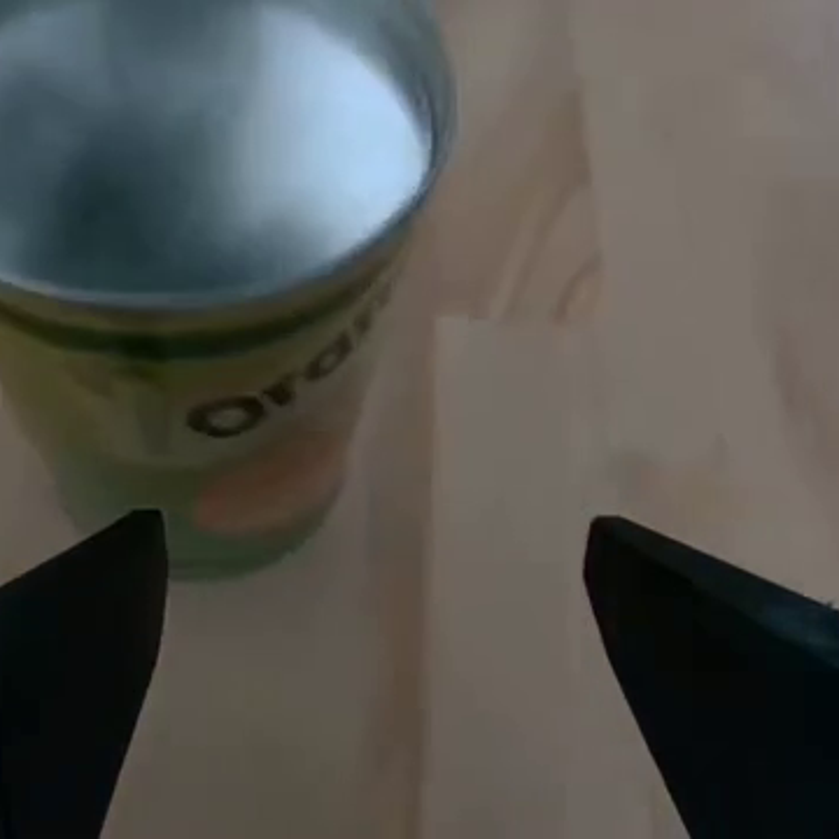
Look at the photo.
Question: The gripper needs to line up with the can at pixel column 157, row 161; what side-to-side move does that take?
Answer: 1.1 inches to the left

